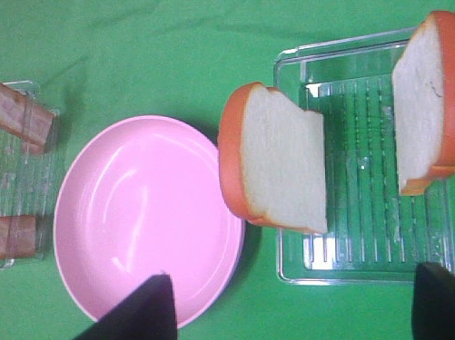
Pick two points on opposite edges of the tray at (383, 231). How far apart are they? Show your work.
True size ~ 21.1 cm
Edges: (344, 39), (368, 282)
Size in pixels = sqrt((368 - 344)**2 + (282 - 39)**2) = 244 px
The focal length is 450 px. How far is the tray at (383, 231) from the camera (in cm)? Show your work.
Depth = focal length * true size / size in pixels = 450 * 21.1 / 244 = 38.9 cm
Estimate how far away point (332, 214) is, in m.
0.404
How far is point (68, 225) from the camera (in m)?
0.468
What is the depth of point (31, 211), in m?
0.516
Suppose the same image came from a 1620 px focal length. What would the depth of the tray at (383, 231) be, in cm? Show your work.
Depth = focal length * true size / size in pixels = 1620 * 21.1 / 244 = 140.1 cm
